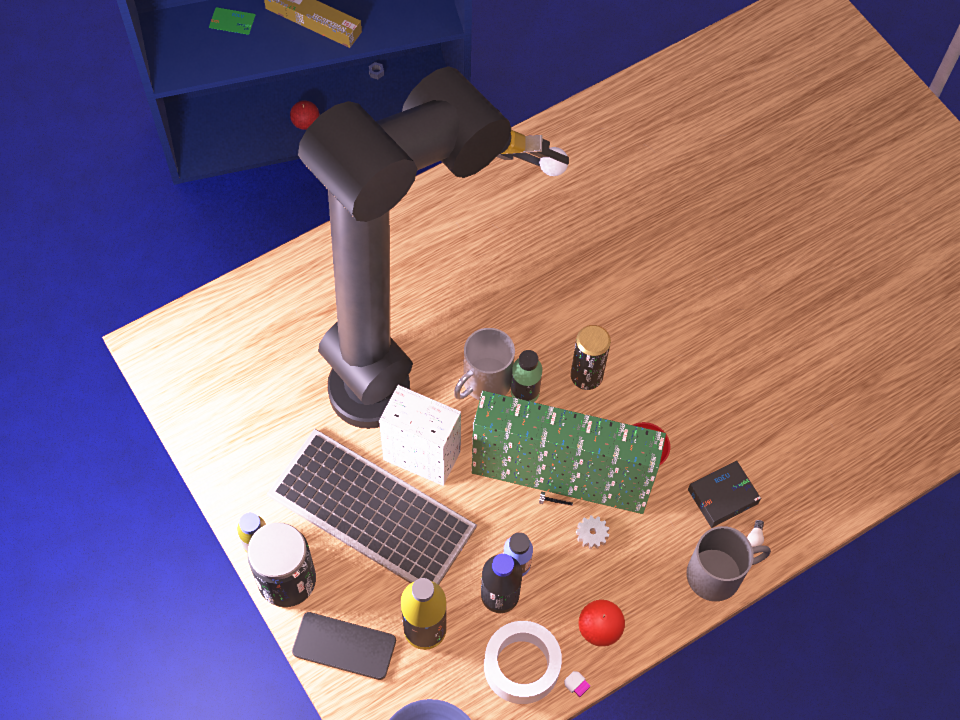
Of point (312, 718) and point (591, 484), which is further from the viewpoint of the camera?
point (312, 718)

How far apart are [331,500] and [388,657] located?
0.259 meters

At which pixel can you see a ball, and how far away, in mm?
(553, 164), 2177 mm

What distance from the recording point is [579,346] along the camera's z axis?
2.269 metres

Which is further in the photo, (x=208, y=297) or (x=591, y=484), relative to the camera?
(x=208, y=297)

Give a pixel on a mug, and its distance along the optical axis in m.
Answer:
[487, 358], 2.399 m

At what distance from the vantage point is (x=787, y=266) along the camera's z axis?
2.488m

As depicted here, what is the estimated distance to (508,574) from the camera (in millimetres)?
2100

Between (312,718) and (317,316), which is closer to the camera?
(317,316)

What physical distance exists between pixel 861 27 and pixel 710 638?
1184mm

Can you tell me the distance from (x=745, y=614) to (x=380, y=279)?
125.5cm

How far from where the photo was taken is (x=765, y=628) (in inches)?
113.11

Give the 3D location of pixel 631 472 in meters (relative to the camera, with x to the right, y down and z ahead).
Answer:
(0.220, 0.164, 2.155)

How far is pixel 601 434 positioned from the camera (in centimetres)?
213.8

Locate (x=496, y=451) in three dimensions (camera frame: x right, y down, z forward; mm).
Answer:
(25, 137, 2210)

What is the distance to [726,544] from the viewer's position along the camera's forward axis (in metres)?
2.231

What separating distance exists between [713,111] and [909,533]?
966 mm

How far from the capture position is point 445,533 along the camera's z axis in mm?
2254

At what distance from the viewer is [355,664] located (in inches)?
85.51
